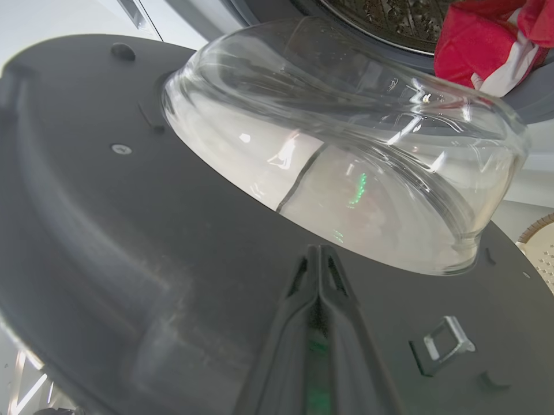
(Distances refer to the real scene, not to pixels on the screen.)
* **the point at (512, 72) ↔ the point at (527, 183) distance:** 0.231 metres
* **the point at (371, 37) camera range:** 0.381 metres
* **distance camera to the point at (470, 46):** 0.293 metres
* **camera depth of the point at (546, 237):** 0.368 metres
